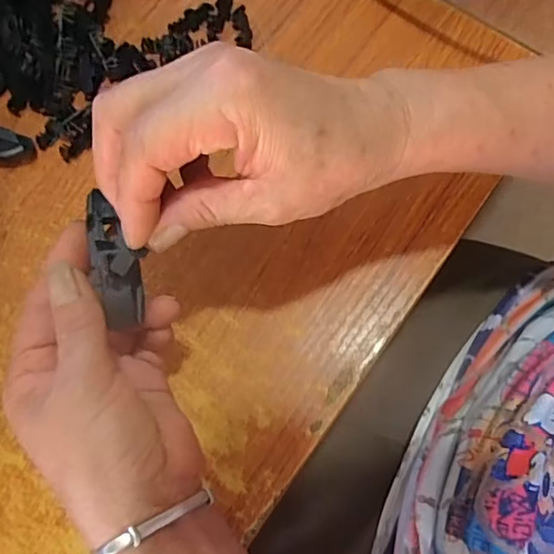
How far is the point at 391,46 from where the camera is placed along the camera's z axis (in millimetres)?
388

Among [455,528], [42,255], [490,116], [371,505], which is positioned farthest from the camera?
[371,505]

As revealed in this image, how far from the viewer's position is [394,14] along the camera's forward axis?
0.39 m

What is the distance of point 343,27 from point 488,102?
18.5 centimetres

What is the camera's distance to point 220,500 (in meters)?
0.31

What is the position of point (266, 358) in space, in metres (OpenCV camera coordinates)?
(-0.006, 0.050, 0.336)

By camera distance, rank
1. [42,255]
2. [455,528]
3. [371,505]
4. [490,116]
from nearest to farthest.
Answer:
[490,116], [455,528], [42,255], [371,505]

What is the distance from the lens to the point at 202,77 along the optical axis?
0.21 m

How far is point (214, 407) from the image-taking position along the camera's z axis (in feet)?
1.08

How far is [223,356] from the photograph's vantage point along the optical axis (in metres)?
0.34

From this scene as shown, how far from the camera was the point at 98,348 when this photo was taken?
0.823 feet

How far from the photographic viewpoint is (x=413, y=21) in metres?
0.39

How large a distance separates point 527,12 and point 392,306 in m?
0.23

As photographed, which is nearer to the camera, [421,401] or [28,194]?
[28,194]

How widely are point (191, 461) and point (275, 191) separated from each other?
0.440 ft

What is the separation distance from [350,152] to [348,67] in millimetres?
184

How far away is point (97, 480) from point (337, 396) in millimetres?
148

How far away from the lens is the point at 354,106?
0.23 metres

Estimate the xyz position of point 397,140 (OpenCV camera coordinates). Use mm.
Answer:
(52, -58, 238)

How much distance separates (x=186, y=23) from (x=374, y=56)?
0.430 ft

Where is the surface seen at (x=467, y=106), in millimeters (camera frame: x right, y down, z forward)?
(83, -74, 242)

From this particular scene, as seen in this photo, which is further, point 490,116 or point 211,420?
point 211,420
